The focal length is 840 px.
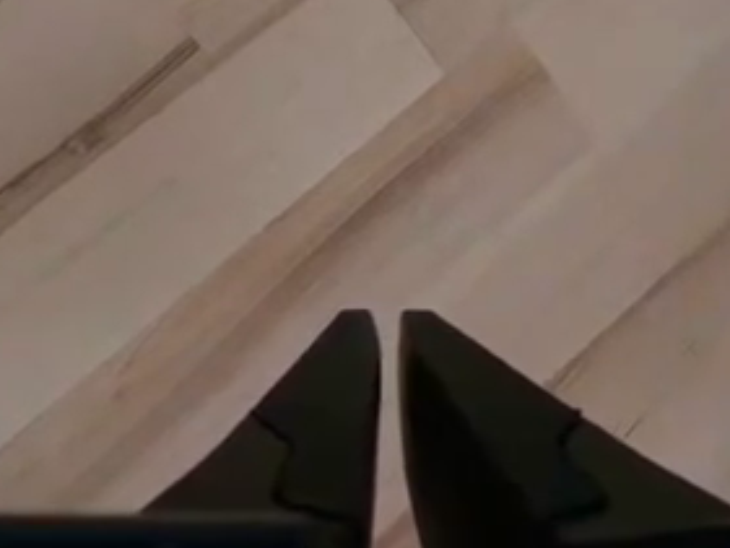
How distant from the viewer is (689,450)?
0.949 feet

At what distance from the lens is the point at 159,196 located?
23.2 cm

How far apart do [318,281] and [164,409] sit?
0.057 m

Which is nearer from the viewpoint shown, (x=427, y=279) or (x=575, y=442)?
(x=575, y=442)

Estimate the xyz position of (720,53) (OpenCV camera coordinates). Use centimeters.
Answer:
(11.5, -7.2, 27.5)

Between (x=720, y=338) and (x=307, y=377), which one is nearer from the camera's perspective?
(x=307, y=377)

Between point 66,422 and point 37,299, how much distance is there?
3.5cm

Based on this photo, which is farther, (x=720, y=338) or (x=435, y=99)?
(x=720, y=338)

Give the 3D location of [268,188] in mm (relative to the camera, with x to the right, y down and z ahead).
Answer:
(-28, -25, 240)

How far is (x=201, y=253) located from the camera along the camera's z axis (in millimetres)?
237

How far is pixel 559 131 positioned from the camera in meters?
0.263

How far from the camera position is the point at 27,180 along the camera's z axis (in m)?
0.222

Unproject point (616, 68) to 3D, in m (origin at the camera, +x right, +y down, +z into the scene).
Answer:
(0.079, -0.065, 0.266)

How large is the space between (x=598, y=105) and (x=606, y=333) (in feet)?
0.238

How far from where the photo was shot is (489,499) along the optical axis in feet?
0.231

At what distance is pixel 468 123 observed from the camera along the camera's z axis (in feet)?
0.836

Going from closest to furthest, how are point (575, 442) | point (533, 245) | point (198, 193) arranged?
1. point (575, 442)
2. point (198, 193)
3. point (533, 245)

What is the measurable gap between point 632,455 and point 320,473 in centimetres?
2.6

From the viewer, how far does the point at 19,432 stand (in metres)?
0.229

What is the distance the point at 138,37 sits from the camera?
0.225 metres

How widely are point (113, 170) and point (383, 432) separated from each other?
11.1cm

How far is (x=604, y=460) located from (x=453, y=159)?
0.630 feet

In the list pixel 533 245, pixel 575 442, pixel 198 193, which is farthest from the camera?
pixel 533 245
